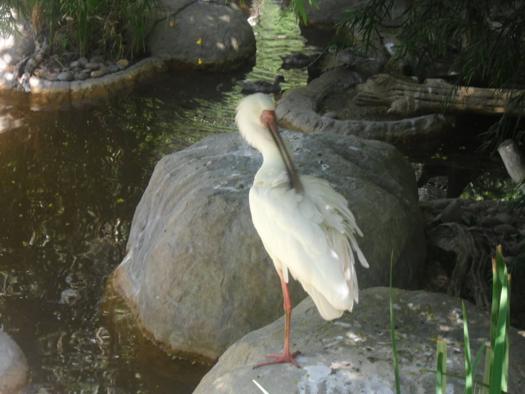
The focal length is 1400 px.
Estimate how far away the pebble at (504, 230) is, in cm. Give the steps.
Opposite edges: (493, 229), (516, 229)
Real span ~ 9.8 cm
Span in pixels = 516 - 493 = 23 px
Distance from the camera = focal length * real span / span in pixels = 1400 * 9.8 / 23 = 596.5 cm
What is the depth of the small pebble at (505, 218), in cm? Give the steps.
Opposite edges: (495, 217), (513, 219)
Real span ~ 7.9 cm
Span in pixels = sqrt((513 - 495)**2 + (219 - 217)**2) = 18 px
Distance from the camera = focal length * real span / span in pixels = 1400 * 7.9 / 18 = 614.4 cm
